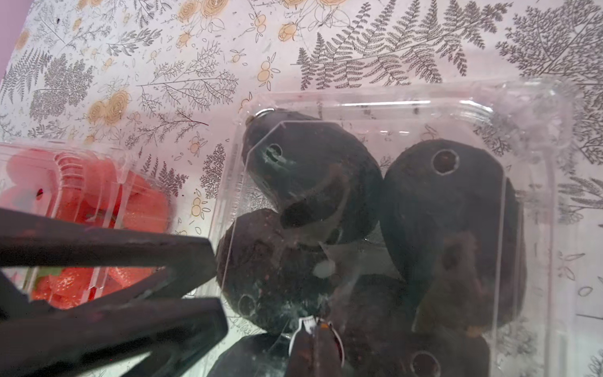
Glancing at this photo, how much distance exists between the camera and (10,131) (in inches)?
18.01

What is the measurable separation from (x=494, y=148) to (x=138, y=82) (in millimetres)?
379

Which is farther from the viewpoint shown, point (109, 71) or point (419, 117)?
point (109, 71)

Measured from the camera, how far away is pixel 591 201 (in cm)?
13.9

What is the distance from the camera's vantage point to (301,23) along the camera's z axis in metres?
0.253

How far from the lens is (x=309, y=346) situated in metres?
0.083

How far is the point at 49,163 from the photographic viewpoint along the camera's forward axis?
0.819ft

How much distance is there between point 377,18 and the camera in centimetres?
22.2

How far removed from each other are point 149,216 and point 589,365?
30.5 centimetres

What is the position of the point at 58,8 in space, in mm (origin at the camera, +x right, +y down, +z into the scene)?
(-423, -292, 491)

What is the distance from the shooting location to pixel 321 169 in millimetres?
125

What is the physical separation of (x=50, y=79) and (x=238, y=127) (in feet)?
1.306

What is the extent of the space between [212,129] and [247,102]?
0.044 m

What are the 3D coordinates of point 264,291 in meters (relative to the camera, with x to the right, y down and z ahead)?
(-0.015, 0.040, 0.111)

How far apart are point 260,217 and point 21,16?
2.615 ft

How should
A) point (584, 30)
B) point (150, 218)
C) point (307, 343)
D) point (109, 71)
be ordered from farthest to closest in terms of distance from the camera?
point (109, 71) > point (150, 218) > point (584, 30) > point (307, 343)

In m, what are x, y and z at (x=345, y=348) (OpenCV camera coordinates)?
(0.017, 0.055, 0.097)

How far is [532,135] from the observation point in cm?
15.7

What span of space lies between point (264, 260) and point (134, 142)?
0.277m

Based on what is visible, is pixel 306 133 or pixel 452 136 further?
pixel 452 136

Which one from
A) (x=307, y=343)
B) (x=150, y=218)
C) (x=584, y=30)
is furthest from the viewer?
(x=150, y=218)

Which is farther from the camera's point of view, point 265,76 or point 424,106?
point 265,76

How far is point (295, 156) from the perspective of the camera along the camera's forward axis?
125mm
